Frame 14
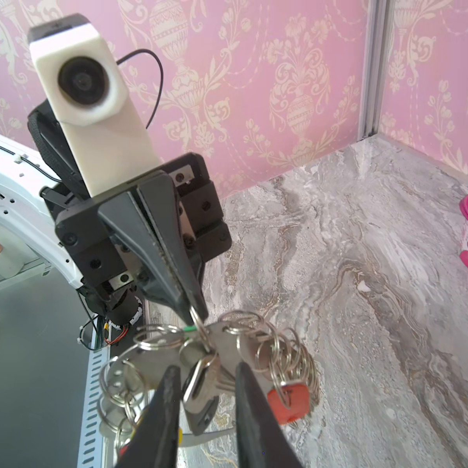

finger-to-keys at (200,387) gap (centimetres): 1.3
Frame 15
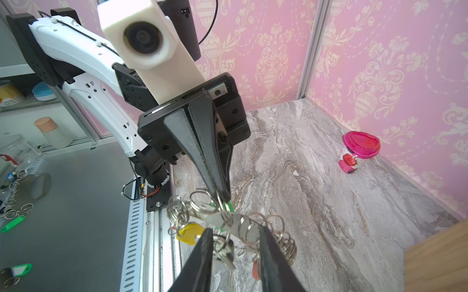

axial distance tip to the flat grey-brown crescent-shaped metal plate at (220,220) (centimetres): 1.3
